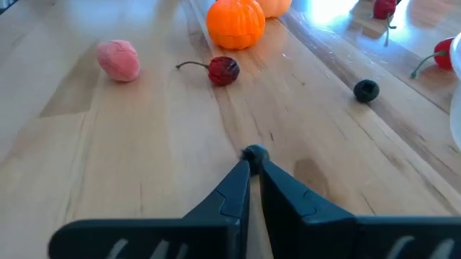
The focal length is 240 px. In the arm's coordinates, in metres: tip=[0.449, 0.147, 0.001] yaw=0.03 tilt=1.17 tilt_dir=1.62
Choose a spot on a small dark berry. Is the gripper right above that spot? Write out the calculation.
Small dark berry: pixel (253, 152)
Spot straight below the gripper: (255, 176)
Offset right in the picture ≈ -0.001 m
Offset up in the picture ≈ 0.010 m
Picture right, in the arm's axes = (cos(yaw), sin(yaw)) = (cos(0.03), sin(0.03)) = (1.000, 0.030)
Picture up, in the arm's axes = (-sin(yaw), cos(yaw)) = (-0.030, 1.000)
Move = offset right * picture right + offset up * picture up = -0.001 * (1.000, 0.030) + 0.010 * (-0.030, 1.000) = (-0.001, 0.010) m
Target = tip + move = (0.449, 0.147) + (-0.001, 0.010) = (0.448, 0.157) m
Length of the move = sqrt((-0.001)^2 + 0.010^2) = 0.010 m
Lined up (within 0.02 m)? 0.010 < 0.02, so yes
